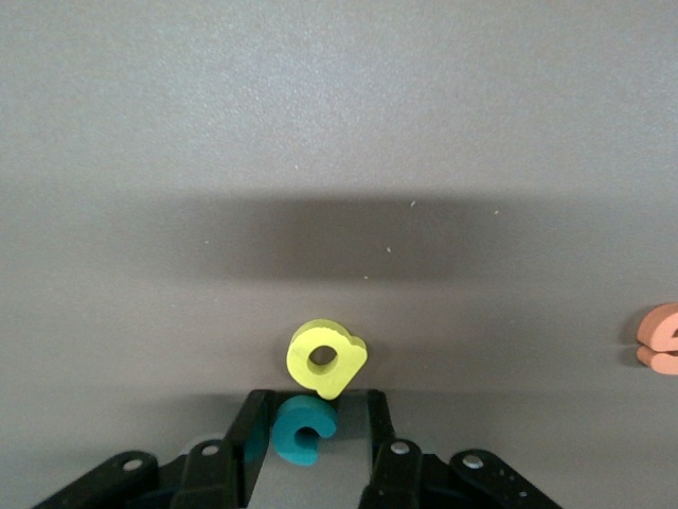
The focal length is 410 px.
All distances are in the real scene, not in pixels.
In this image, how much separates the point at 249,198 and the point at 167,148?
3.0 cm

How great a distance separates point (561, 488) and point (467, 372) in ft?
0.227

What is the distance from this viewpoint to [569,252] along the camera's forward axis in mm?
144

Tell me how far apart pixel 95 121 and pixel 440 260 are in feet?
0.402

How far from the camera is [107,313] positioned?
14.6 cm

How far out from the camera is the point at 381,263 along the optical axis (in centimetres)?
14.4

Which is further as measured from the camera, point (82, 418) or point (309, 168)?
point (82, 418)

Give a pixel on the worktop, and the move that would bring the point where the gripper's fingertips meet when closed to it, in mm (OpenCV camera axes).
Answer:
(339, 106), offset (9, -111, -33)

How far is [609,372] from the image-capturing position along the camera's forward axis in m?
0.156

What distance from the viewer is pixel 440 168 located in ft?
0.447

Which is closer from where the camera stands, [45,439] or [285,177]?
[285,177]

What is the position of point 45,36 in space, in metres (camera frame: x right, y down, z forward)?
(-0.091, -0.068, 0.125)

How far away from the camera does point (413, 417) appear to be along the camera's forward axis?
159mm

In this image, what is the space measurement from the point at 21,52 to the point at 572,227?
0.187 m

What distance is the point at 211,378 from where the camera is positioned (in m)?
0.153

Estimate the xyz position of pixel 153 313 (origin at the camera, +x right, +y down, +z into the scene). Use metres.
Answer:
(-0.068, 0.019, 0.147)

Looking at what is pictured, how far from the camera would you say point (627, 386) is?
0.516ft
